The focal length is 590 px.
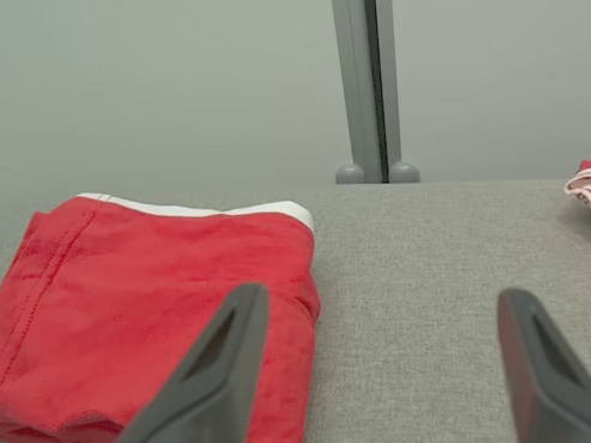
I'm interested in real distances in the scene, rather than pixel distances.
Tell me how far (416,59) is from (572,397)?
0.636 m

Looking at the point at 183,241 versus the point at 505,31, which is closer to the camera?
the point at 183,241

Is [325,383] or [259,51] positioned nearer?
[325,383]

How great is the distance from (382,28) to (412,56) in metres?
0.045

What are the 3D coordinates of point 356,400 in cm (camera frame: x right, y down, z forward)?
(2.8, 8.2, 26.3)

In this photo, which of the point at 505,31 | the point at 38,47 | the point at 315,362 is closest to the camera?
the point at 315,362

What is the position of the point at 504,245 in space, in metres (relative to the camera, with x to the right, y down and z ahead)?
(0.130, 0.014, 0.351)

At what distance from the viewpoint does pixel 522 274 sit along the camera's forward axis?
1.056 ft

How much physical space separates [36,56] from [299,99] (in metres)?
0.328

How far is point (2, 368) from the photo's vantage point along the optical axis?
268mm

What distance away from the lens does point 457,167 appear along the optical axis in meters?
0.722

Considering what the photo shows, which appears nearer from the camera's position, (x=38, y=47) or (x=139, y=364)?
(x=139, y=364)

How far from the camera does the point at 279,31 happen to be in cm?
68.7

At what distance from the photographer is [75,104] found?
0.808m

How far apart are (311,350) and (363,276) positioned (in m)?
0.089

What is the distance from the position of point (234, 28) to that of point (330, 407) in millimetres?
536

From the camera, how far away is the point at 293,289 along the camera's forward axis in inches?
11.19

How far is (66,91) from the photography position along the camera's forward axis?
0.800 metres

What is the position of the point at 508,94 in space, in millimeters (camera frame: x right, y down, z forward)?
(244, -147, 657)

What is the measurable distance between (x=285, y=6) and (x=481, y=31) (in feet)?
0.709

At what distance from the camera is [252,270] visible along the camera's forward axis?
11.58 inches

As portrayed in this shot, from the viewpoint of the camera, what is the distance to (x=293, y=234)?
12.35 inches

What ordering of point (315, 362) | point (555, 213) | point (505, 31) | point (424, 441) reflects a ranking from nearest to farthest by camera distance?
point (424, 441) < point (315, 362) < point (555, 213) < point (505, 31)
